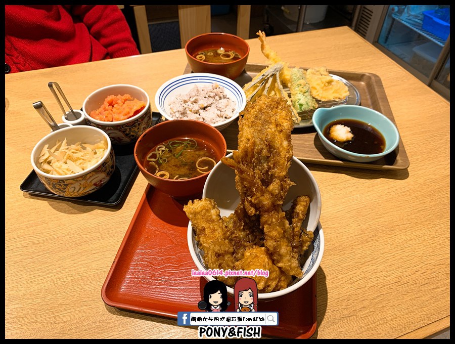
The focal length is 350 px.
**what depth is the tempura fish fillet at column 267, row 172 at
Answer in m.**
The depth is 0.355 m.

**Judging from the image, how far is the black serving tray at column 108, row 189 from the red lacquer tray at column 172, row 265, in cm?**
roughly 15.4 cm

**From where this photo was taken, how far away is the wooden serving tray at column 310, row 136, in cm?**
Maybe 58.8 cm.

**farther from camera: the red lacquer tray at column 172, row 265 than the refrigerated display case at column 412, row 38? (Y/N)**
N

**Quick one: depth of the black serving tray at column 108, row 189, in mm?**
I'd say 496 mm.

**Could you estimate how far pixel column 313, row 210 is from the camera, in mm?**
That's 403 mm.

